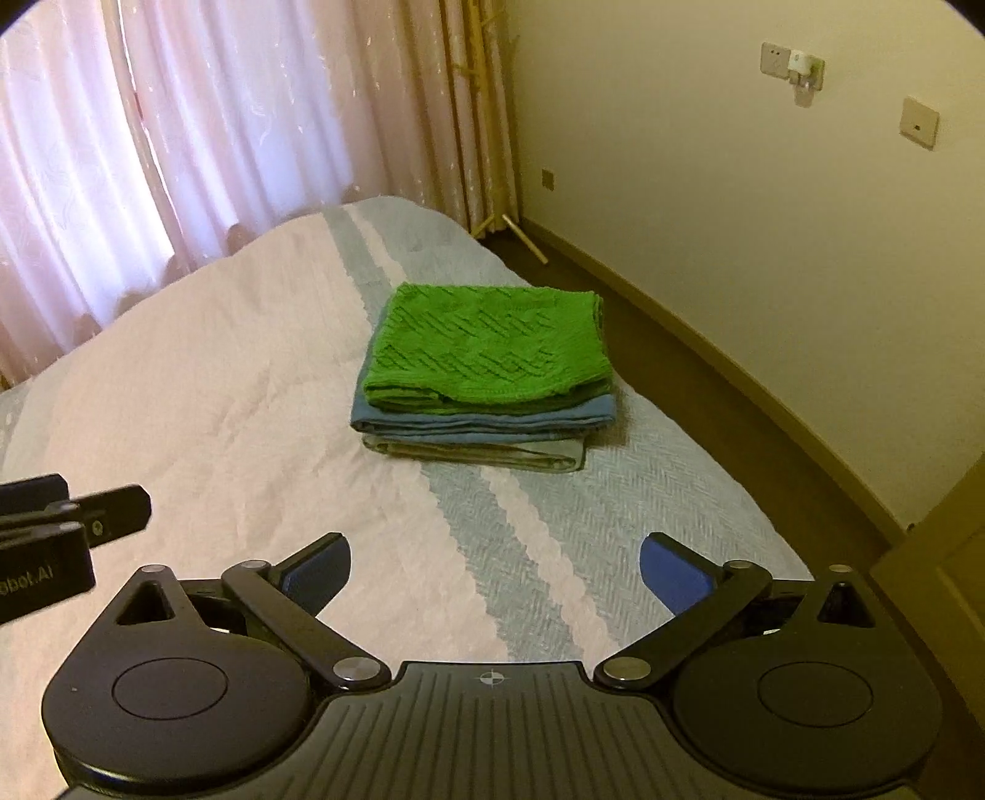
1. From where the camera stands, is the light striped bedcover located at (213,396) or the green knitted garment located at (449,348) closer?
The green knitted garment
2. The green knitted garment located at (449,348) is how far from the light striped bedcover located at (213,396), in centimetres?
48.2 cm
